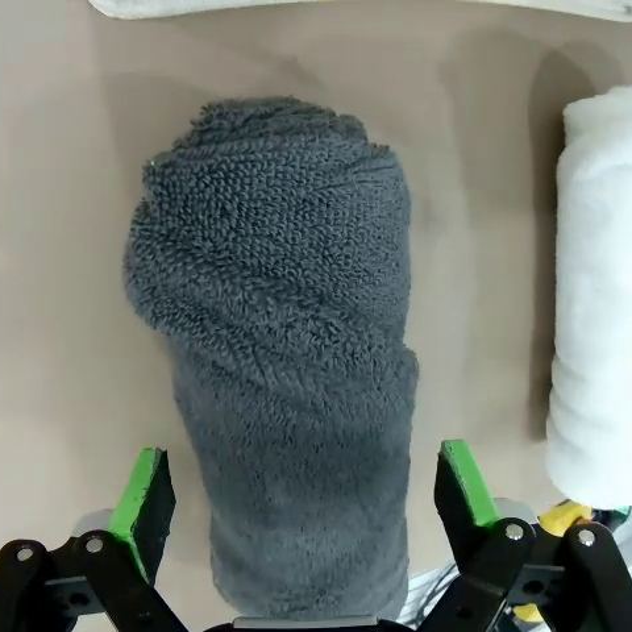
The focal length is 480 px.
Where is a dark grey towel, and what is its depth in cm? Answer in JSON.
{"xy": [279, 357], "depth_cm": 10.6}
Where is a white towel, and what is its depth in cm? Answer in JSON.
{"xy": [627, 291], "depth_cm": 16.6}
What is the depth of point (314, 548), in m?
0.131
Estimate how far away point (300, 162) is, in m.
0.100
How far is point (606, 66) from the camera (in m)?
0.191
